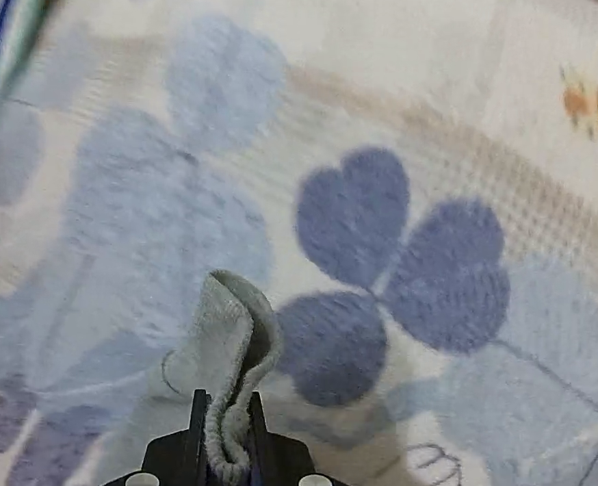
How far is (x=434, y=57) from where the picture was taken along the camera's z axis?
0.23 metres

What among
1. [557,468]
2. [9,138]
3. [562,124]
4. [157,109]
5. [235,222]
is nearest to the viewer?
[557,468]

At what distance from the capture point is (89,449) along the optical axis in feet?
0.83

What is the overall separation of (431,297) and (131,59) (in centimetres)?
31.2

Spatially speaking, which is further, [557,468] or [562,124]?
[562,124]

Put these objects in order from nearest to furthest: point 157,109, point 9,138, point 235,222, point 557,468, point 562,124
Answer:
point 557,468 < point 562,124 < point 235,222 < point 157,109 < point 9,138

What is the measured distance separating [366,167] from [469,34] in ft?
0.37

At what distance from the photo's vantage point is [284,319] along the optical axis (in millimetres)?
228

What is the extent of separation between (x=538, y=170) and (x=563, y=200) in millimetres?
20

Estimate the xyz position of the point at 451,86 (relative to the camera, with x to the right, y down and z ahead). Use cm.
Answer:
(9.0, -9.0, 22.0)

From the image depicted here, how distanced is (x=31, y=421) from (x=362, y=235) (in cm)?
31.1

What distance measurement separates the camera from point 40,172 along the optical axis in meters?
0.35

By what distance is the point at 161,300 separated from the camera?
0.864ft

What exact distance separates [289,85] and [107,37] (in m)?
0.23

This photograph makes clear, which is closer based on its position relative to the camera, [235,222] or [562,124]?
[562,124]

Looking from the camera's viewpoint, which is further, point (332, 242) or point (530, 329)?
point (332, 242)

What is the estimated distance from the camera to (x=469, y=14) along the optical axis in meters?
0.22

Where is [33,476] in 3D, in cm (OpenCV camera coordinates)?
(-22.6, 20.1, 27.1)

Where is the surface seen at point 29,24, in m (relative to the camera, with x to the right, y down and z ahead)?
(-0.322, -0.295, 0.404)

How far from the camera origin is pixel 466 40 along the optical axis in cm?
22.1

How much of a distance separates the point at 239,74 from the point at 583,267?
0.24 metres

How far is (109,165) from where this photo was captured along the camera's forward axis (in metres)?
0.31

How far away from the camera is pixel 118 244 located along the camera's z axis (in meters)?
0.29
